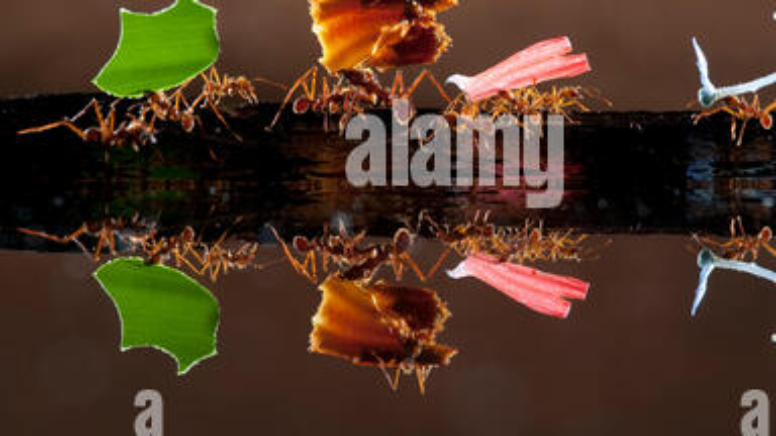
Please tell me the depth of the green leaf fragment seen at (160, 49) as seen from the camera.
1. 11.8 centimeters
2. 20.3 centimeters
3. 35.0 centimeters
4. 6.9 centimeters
1
